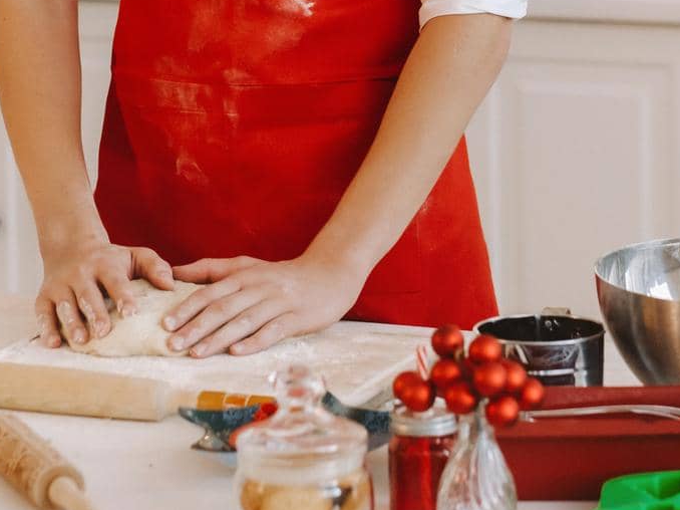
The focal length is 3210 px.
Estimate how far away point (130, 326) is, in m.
2.439
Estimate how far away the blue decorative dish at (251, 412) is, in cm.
223.8
